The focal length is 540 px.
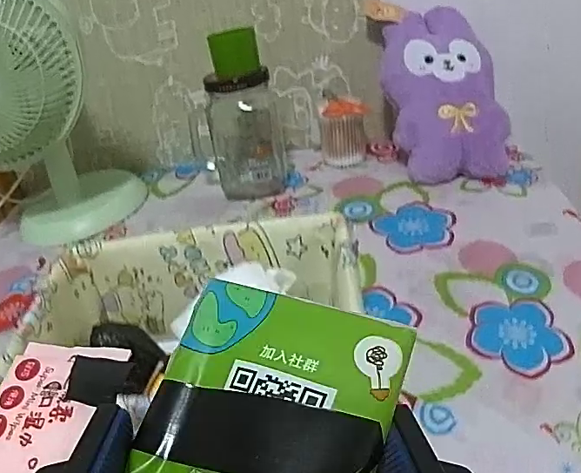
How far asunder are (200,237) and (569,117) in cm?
60.6

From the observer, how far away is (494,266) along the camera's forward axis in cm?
44.1

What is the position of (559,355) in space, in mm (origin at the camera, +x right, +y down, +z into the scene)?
(193, 81, 340)

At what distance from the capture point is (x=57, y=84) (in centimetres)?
48.3

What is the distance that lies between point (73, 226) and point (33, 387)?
500 mm

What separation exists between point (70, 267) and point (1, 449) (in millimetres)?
243

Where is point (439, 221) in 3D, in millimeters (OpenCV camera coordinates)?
(148, -16, 519)

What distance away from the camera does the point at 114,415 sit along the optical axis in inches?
4.08

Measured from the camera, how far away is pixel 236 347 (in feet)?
0.376

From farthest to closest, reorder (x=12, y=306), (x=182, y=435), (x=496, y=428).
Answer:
(x=12, y=306) → (x=496, y=428) → (x=182, y=435)

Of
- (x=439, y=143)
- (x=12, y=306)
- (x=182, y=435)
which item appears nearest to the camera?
(x=182, y=435)

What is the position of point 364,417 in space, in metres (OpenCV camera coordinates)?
(0.015, 0.036, 0.102)

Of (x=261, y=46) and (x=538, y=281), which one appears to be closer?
(x=538, y=281)

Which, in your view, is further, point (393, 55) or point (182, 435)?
point (393, 55)

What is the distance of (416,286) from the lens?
434mm

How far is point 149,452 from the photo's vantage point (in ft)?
0.326

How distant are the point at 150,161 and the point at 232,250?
0.440 metres

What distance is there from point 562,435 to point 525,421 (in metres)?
0.026

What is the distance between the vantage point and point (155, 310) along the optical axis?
1.237 feet

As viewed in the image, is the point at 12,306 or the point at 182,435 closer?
the point at 182,435

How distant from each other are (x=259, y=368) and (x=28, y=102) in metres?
0.473

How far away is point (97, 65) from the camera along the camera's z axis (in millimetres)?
677

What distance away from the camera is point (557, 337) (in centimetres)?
35.6
